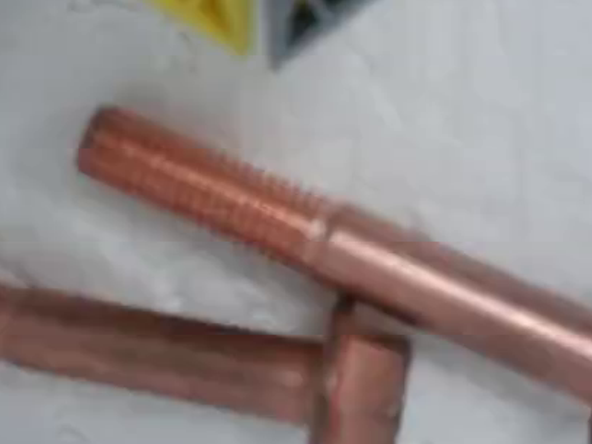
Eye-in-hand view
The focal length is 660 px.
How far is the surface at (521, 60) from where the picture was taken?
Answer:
0.161 meters
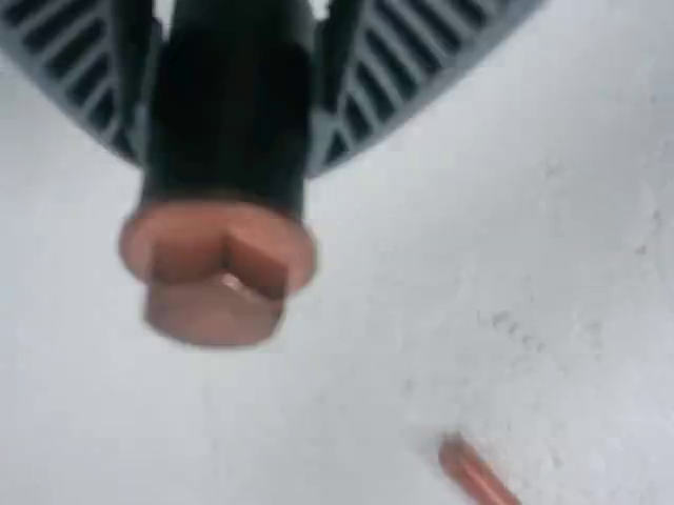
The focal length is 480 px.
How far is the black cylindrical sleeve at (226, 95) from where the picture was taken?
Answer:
0.103 meters
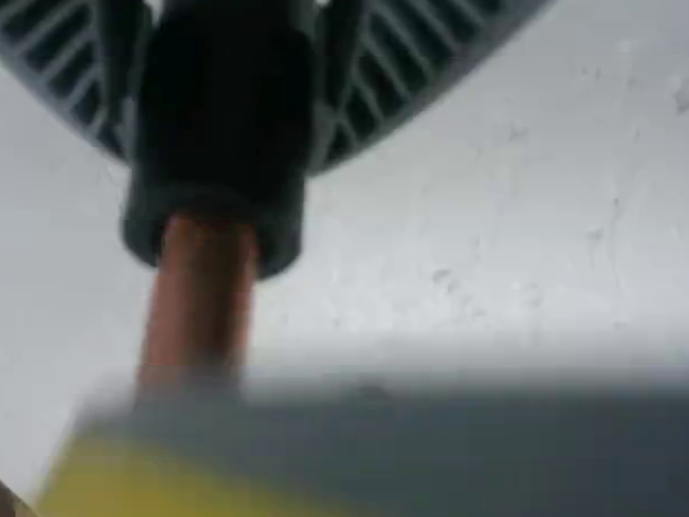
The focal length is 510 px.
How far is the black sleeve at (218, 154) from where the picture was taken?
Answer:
0.059 meters
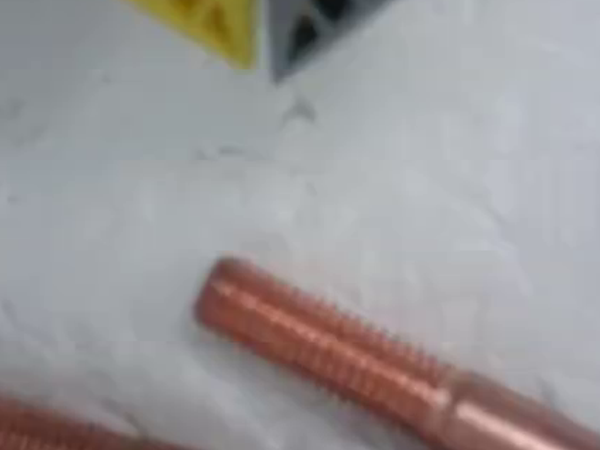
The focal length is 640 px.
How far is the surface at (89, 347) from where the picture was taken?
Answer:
0.138 meters
